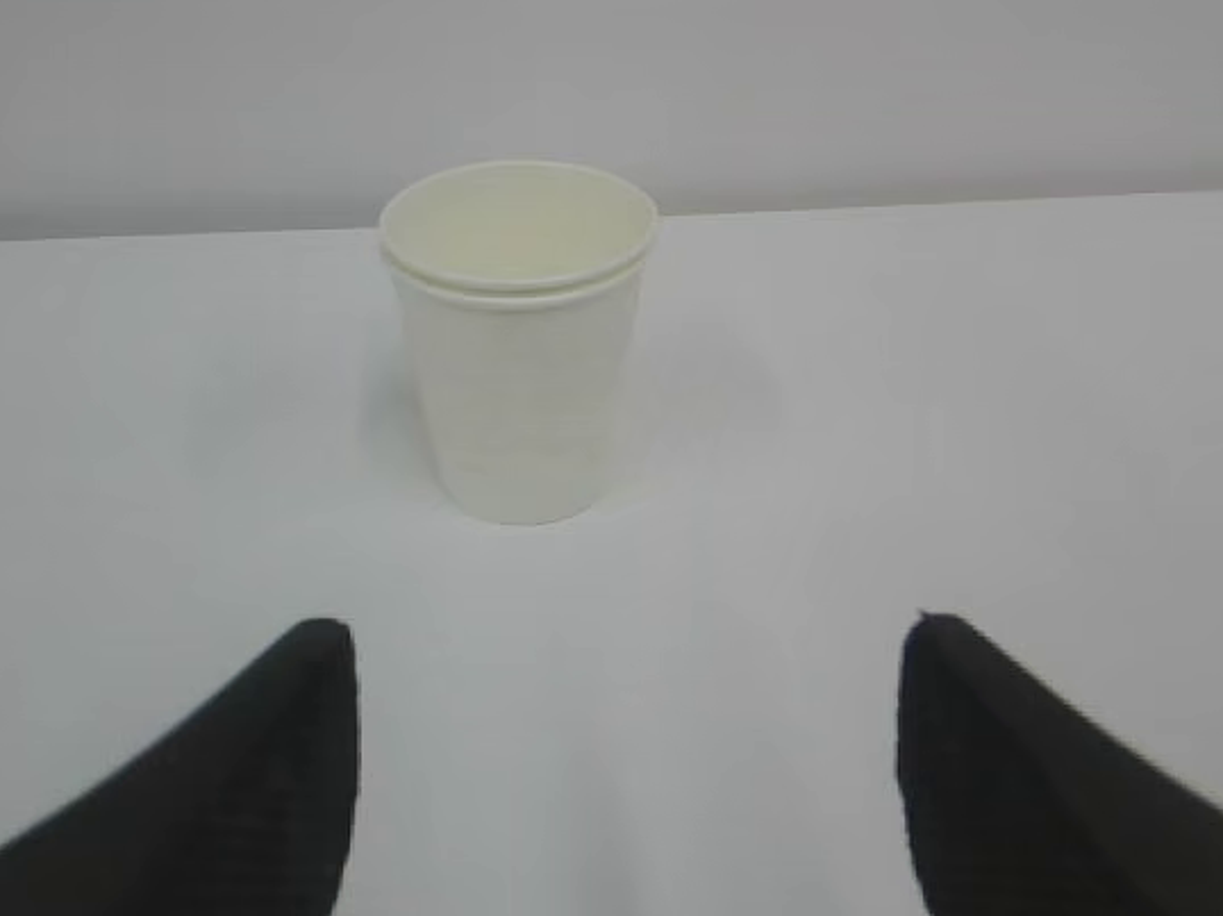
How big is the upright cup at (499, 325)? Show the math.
Actual size ≈ 10.1 cm
Endpoints: (465, 509), (530, 163)
Apparent size = √((530 − 465)² + (509 − 163)²) = 352 px
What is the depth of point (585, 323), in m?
0.280
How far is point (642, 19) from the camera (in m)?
0.459
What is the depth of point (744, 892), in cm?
23.1
